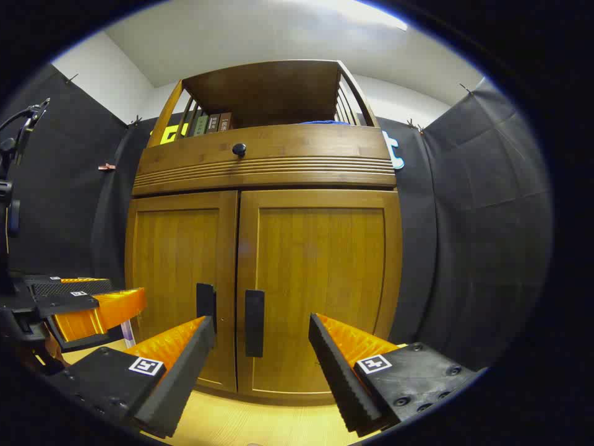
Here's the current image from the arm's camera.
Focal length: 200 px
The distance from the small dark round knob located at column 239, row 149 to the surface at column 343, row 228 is 244 mm.
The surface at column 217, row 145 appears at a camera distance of 363 mm.
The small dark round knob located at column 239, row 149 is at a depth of 335 mm.
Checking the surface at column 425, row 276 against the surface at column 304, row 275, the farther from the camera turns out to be the surface at column 425, row 276.
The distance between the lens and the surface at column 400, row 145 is 1017 mm.
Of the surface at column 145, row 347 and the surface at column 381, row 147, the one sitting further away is the surface at column 381, row 147.
